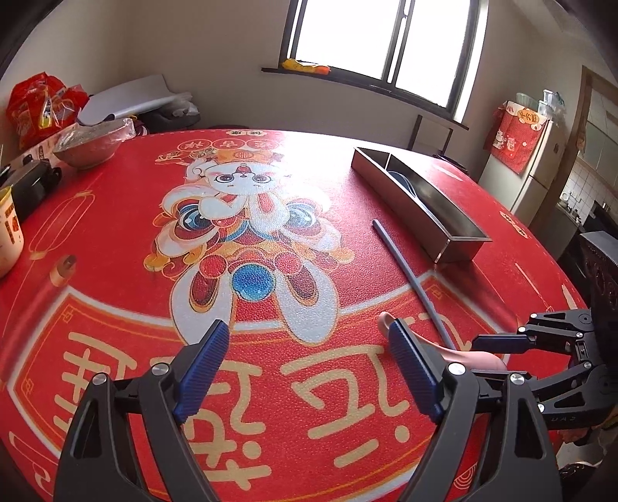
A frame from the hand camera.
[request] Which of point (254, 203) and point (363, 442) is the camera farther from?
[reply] point (254, 203)
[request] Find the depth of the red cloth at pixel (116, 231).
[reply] approximately 0.196 m
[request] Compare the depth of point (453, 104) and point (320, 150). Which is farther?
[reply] point (453, 104)
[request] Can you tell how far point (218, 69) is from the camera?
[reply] approximately 0.868 m
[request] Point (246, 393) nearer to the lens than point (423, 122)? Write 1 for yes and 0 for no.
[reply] 1
